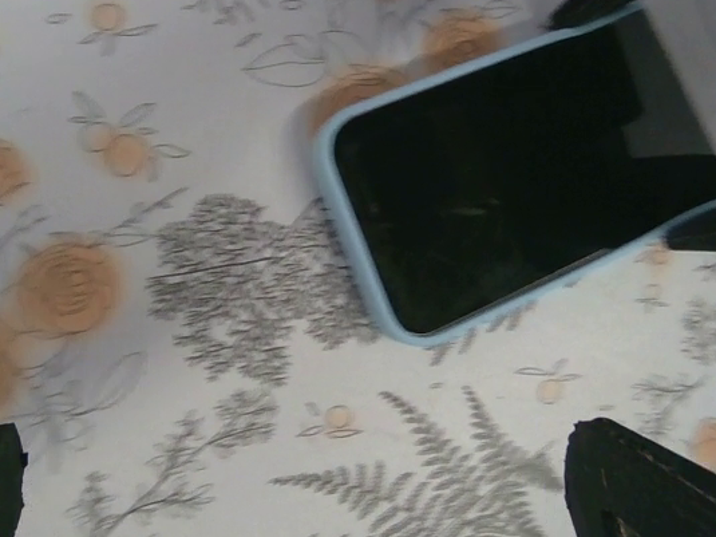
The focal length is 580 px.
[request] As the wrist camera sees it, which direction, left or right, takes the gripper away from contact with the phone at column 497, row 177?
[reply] left
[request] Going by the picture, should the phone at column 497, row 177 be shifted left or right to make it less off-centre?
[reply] left
